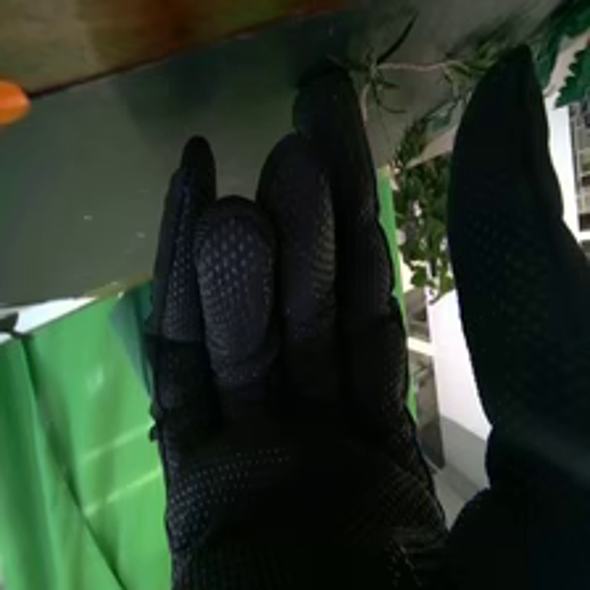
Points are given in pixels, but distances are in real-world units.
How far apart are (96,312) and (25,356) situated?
270mm

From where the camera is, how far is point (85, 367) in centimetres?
123.0

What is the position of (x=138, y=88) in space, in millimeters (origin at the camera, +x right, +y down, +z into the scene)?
(-45, -33, 84)

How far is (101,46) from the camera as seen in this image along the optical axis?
0.223 feet

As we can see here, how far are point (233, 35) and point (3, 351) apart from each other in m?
1.578

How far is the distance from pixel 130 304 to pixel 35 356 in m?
0.692

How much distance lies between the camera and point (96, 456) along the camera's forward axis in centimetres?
124.5

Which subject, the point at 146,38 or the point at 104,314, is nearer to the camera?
the point at 146,38

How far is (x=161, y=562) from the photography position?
132.8 centimetres

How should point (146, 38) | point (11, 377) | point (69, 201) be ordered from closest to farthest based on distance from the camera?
point (146, 38)
point (69, 201)
point (11, 377)

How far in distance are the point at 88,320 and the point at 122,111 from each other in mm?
1409

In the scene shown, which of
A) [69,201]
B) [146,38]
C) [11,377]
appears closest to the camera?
[146,38]

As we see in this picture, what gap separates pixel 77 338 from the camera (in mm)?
1220

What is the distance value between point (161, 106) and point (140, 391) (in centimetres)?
139.4

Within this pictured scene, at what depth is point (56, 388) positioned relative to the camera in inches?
47.28

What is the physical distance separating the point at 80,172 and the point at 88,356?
4.548 feet

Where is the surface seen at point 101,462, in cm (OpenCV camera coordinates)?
(-83.3, 40.4, 125.2)

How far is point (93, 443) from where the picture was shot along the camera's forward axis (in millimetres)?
1241

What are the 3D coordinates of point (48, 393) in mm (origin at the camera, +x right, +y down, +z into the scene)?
(-1009, 229, 1194)

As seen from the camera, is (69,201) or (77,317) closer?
(69,201)

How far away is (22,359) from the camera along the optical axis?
3.869ft

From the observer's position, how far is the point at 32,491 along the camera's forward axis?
3.908 feet
